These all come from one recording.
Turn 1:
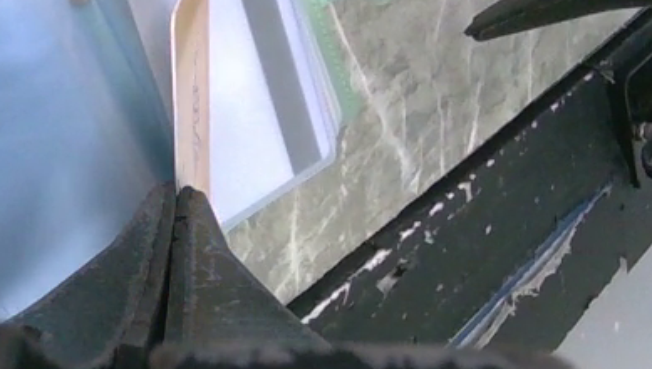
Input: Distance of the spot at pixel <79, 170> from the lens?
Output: ~18.6 cm
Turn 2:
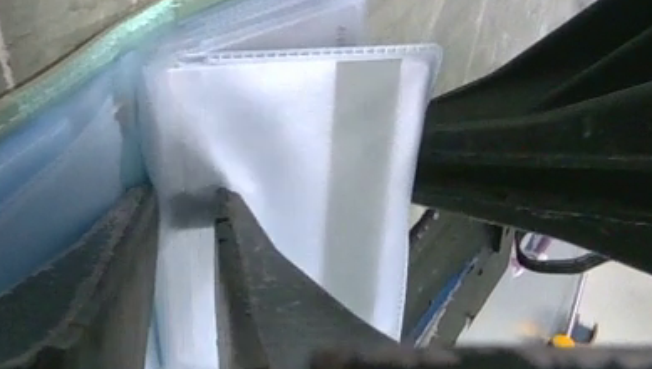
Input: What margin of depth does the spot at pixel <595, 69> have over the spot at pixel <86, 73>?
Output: ~2.2 cm
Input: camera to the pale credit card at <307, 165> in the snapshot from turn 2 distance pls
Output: ~14.6 cm
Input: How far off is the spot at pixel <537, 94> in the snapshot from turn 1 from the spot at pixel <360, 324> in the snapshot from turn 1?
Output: ~15.3 cm
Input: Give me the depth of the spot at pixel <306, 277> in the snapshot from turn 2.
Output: ~9.8 cm
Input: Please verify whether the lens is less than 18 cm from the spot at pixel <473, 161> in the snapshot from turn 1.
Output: nope
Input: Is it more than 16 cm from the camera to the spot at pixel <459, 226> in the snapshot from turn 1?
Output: yep
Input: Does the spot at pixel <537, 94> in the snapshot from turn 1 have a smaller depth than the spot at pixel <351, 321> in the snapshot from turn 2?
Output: nope
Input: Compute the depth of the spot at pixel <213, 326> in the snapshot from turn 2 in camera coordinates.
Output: ~16.1 cm
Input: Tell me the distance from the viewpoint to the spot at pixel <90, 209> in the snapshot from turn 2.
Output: ~13.2 cm
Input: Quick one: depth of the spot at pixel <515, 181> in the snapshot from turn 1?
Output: ~35.7 cm
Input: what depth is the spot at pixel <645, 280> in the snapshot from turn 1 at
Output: ~47.0 cm
